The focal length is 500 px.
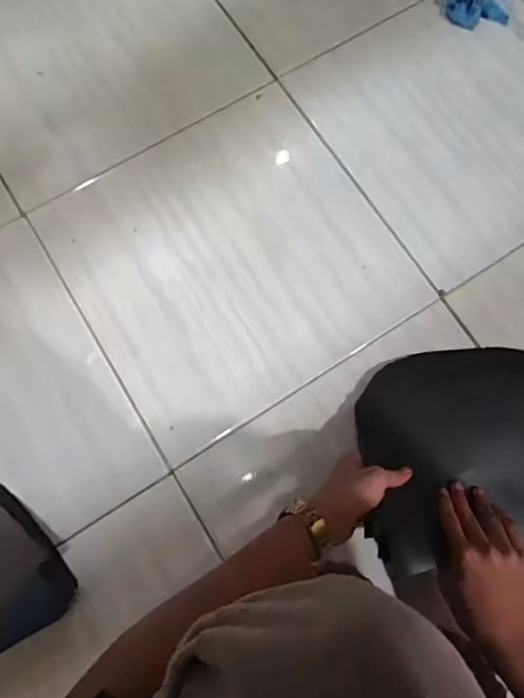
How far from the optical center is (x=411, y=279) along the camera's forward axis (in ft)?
2.097

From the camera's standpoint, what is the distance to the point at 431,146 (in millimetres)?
679

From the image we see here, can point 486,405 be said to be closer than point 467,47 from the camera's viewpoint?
Yes

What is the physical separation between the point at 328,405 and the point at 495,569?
0.249 meters

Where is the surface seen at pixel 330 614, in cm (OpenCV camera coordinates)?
(2.7, 10.1, 19.0)

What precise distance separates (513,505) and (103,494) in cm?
47.7

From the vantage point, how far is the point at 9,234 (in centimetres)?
69.1

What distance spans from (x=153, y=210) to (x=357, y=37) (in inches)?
16.27

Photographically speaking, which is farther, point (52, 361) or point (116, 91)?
point (116, 91)

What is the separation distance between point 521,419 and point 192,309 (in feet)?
1.420

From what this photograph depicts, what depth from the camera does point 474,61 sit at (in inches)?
27.97

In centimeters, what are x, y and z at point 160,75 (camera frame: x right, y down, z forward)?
(-14.5, -39.4, 72.9)

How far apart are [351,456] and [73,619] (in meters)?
0.359

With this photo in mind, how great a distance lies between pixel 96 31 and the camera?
0.748 m

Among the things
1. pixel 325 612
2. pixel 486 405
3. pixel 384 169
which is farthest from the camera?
pixel 384 169

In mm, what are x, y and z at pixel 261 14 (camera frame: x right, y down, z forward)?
(0, -516, 763)

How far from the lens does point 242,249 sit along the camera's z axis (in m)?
0.664

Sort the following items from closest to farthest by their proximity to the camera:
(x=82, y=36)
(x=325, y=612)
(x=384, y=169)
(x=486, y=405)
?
1. (x=325, y=612)
2. (x=486, y=405)
3. (x=384, y=169)
4. (x=82, y=36)

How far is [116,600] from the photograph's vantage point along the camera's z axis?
0.577 m

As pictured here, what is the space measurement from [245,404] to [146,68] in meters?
0.508

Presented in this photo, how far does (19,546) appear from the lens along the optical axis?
56.5 cm

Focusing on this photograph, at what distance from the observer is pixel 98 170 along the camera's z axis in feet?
2.324

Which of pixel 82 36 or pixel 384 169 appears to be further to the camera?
pixel 82 36
